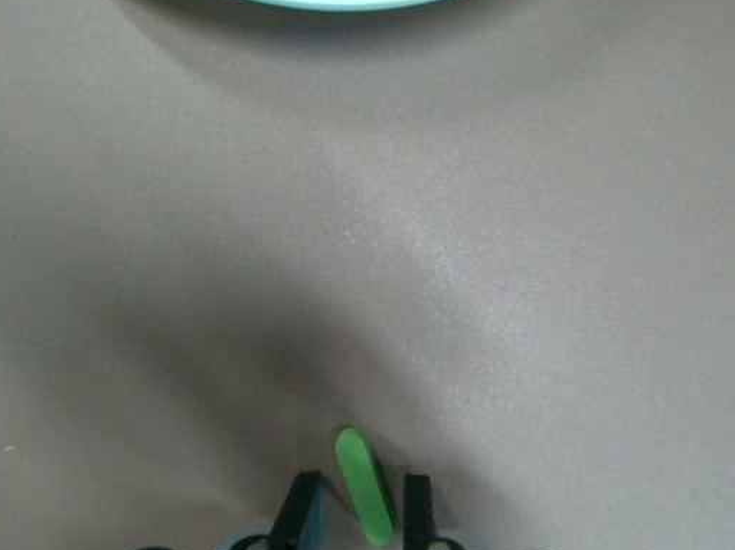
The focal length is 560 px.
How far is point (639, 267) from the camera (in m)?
0.166
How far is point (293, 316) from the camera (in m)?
0.157
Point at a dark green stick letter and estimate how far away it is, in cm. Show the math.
Pixel: (365, 490)
Endpoints: (345, 429), (386, 542)
Size in pixels = √((386 - 345)² + (542 - 429)²) = 120 px
Real size ≈ 3.4 cm
Depth = focal length · real size / size in pixels = 560 · 3.4 / 120 = 15.9 cm
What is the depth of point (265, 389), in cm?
15.7
